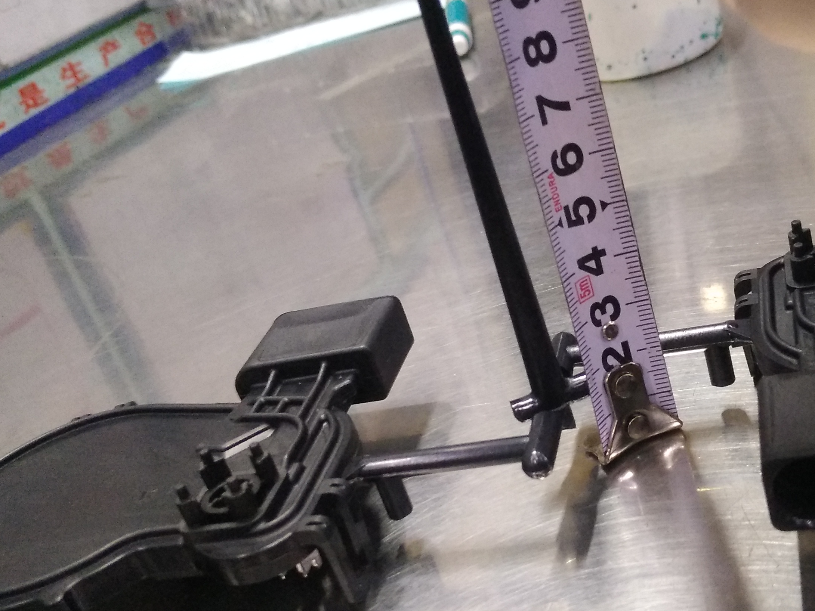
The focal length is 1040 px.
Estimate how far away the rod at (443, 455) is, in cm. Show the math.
Edges: (357, 470), (525, 448)
Real span ≈ 3.3 cm
Span in pixels = √((525 - 357)² + (470 - 448)²) = 169 px
Depth = focal length · real span / span in pixels = 1040 · 3.3 / 169 = 20.3 cm
